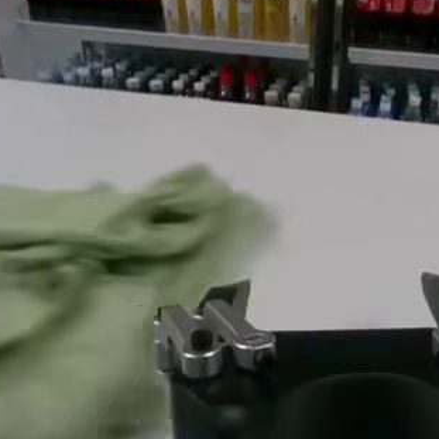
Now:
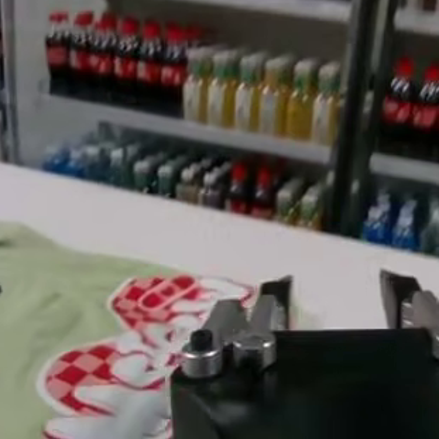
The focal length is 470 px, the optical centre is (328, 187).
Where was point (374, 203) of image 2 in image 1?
[356, 94]
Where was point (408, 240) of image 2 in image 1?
hidden
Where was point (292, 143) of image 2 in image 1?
[273, 44]
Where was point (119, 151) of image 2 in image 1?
[108, 70]
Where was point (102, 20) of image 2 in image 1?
out of view
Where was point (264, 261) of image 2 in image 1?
[258, 133]
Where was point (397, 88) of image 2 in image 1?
out of view
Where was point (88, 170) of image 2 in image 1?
hidden
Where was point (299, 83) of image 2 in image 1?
out of view
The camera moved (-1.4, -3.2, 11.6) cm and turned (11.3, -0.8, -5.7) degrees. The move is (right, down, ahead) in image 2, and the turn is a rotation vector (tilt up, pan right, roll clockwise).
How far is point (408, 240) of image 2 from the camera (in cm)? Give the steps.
Match in image 1: hidden, so can't triangulate
Estimated depth ≈ 123.7 cm
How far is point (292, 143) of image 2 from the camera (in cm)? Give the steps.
Match in image 1: (273, 44)
Lens distortion: small
Without the rotation = (273, 44) rotated by (-11.3, 0.8, 5.7) degrees = (291, 137)
Disparity in y = 137 - 143 = -6 px, too small to triangulate
Estimated depth ≈ 122.5 cm
